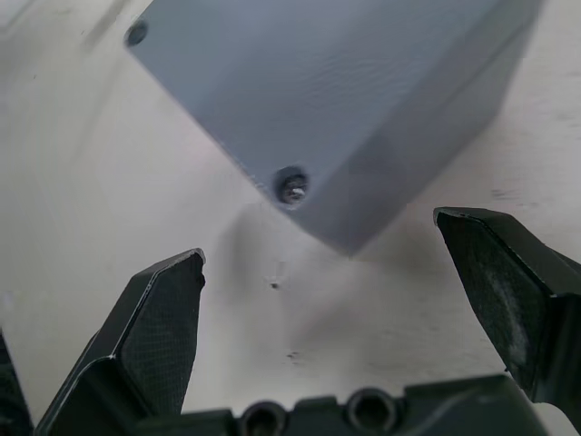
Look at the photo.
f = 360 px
The point at (313, 157) lies at roughly 64 mm from the camera.
The camera sees the point at (112, 382) at a depth of 60 mm.
Relative to the camera, the point at (516, 229) sits at a depth of 75 mm.
The distance from the camera to the point at (481, 42) is 62 mm.
Out of the point at (131, 329) and the point at (381, 345), the one further from the camera is the point at (381, 345).
The camera sees the point at (554, 201) at a depth of 96 mm.
